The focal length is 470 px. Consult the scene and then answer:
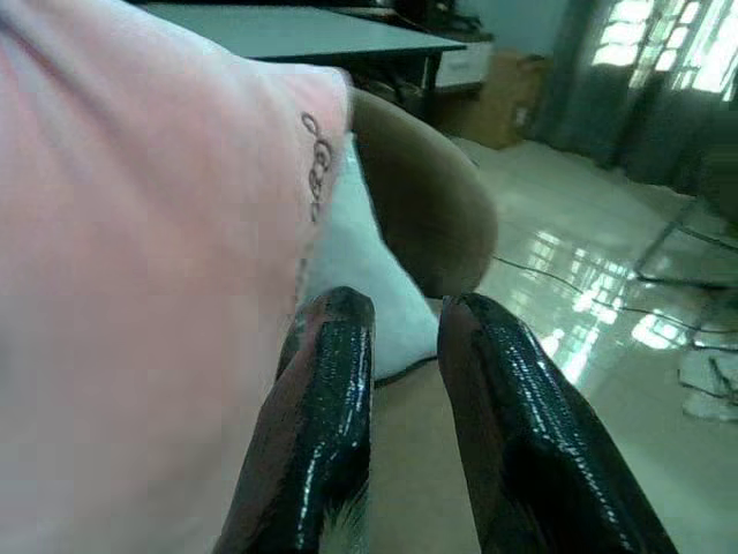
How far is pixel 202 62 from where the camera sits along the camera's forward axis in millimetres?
192

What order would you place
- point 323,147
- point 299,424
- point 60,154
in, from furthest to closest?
point 323,147
point 60,154
point 299,424

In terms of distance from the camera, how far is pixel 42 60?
0.518 feet

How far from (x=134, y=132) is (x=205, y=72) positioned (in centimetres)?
4.0

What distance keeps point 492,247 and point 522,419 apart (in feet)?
2.537

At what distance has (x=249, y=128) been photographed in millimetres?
208

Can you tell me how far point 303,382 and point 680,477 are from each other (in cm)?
116.4

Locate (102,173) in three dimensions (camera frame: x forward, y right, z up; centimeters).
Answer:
(17.1, -9.7, 3.6)

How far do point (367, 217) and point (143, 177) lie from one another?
50.2cm

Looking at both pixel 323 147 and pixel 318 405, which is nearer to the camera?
pixel 318 405

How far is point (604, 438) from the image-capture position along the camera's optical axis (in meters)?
0.064

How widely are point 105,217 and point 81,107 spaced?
1.52 inches

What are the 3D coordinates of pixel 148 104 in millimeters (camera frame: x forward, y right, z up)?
(178, -83, 64)

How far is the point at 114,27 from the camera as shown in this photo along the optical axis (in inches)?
6.70

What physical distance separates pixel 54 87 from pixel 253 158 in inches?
3.01

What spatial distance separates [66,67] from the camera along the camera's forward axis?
0.161 metres

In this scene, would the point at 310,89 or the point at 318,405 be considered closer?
the point at 318,405

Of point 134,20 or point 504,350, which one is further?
point 134,20

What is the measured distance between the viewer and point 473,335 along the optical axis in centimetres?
7.8

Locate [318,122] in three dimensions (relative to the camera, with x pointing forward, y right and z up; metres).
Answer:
(0.274, -0.029, 0.088)

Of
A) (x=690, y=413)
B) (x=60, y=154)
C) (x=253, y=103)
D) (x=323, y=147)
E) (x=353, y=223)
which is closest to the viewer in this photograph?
(x=60, y=154)

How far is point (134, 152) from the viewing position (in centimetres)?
17.7

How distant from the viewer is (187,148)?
0.617ft
